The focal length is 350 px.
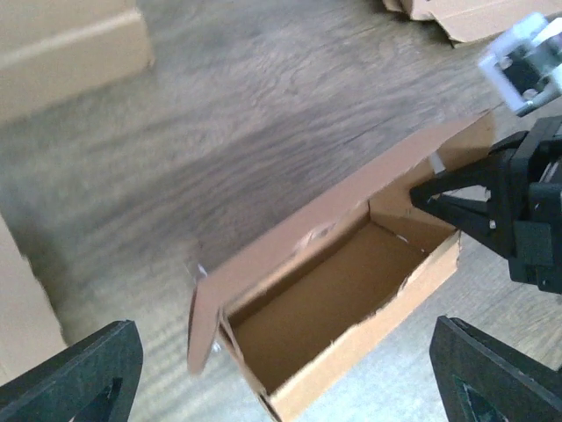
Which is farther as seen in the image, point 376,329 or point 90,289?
point 90,289

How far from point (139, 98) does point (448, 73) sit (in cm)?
35.5

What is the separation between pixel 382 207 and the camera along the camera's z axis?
29.5cm

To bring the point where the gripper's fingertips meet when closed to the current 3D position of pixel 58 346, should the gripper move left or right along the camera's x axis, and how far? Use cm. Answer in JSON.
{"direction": "left", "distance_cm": 15.4}

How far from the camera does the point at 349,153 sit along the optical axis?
1.169ft

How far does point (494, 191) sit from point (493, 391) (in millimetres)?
153

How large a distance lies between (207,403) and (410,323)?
7.46 inches

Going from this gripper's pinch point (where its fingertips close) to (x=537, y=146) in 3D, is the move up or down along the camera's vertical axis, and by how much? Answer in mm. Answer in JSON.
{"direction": "up", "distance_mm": 71}

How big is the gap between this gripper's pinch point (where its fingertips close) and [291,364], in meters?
0.163

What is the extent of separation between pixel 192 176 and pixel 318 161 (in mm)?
123

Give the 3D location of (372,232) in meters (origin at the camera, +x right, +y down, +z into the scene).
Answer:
(0.080, 0.017, 0.311)

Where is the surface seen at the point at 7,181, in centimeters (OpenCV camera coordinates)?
(-23.2, -2.7, 28.5)

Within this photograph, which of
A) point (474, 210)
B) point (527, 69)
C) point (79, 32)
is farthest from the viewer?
point (79, 32)

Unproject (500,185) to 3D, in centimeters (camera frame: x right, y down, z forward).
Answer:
(11.8, -1.6, 18.6)

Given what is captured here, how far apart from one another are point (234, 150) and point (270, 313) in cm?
15.6

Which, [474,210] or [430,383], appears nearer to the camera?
[474,210]

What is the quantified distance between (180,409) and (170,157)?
21.1 centimetres

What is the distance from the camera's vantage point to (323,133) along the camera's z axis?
1.171 feet

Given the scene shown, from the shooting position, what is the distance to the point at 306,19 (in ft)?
1.299

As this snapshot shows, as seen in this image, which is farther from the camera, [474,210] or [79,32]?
[79,32]

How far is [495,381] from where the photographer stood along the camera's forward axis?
2.68 inches

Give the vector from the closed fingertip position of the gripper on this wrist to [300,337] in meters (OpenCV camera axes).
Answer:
(0.011, 0.057, 0.162)

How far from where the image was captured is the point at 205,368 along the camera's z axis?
27.3 cm

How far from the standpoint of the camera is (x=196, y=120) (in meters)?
0.333

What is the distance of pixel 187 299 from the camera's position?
0.286 metres

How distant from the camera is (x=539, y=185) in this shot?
15.7 centimetres

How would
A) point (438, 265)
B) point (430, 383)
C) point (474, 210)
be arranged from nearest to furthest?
point (474, 210)
point (438, 265)
point (430, 383)
